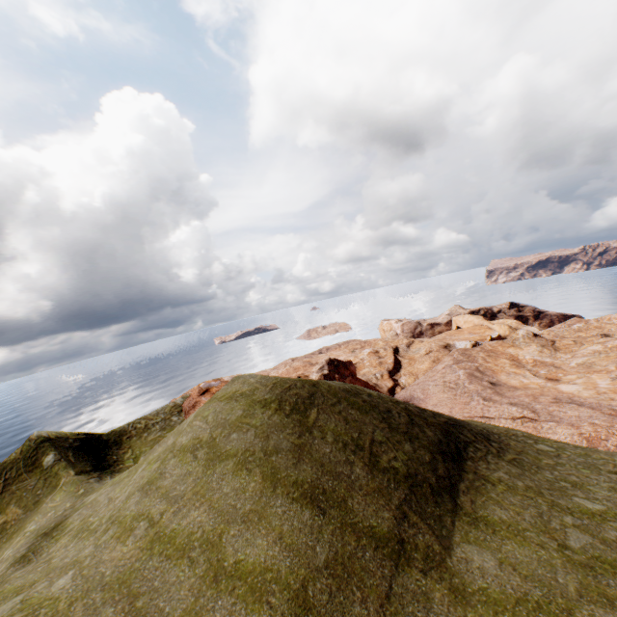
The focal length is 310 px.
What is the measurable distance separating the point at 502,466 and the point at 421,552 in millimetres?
8045

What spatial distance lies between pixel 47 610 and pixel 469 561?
40.5 feet

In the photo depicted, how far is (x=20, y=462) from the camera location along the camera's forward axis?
77.9 ft

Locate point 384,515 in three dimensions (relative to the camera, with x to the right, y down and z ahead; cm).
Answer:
(259, 707, 1055)

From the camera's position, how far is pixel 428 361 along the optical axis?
170 ft

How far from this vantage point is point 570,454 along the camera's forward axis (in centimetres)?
1933

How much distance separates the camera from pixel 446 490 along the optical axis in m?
12.3

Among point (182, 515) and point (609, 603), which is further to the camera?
point (182, 515)

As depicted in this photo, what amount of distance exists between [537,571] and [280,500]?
26.4 ft

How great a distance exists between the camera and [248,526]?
9.93 m

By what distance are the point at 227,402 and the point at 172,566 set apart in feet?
23.6

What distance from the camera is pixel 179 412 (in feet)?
112

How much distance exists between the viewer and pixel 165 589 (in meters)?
8.72

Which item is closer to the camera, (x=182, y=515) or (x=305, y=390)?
(x=182, y=515)

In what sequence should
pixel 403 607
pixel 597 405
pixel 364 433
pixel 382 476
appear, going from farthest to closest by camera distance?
pixel 597 405 > pixel 364 433 > pixel 382 476 > pixel 403 607

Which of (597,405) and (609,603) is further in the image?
(597,405)

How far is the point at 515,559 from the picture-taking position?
9555 mm

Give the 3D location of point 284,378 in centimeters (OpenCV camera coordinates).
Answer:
(-139, 411, 1812)

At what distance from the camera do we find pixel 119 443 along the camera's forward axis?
28859mm

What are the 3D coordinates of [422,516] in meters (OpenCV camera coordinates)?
(4.00, 7.28, 10.81)

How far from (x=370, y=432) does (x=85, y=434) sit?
27772 millimetres

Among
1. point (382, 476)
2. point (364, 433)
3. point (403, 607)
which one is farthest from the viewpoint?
point (364, 433)

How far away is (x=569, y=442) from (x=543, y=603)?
18818mm
